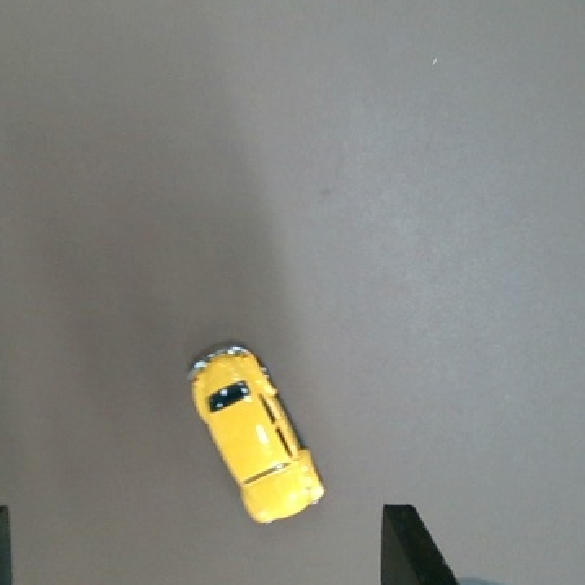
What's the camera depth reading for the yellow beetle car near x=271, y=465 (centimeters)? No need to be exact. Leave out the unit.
36

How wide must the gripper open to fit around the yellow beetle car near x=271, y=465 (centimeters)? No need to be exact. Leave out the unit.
4

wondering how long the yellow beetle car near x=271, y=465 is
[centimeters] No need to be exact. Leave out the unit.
11

